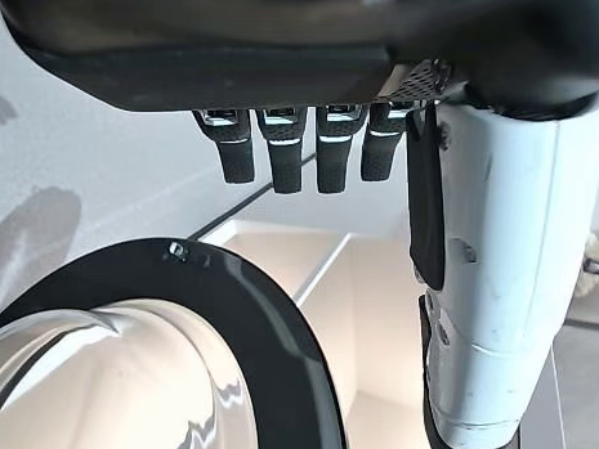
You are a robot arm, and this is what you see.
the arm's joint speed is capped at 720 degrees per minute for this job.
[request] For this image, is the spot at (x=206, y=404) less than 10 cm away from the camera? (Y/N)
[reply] N
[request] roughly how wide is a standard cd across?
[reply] about 12 centimetres
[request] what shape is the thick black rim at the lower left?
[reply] it's curved, like part of a round ring.
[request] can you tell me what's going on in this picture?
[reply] a black and white robot hand is held near a shiny, pale object with a thick black rim, with pale beige panels behind it.
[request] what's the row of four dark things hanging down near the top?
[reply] those look like the fingers of a robot hand.
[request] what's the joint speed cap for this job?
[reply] 720 degrees per minute
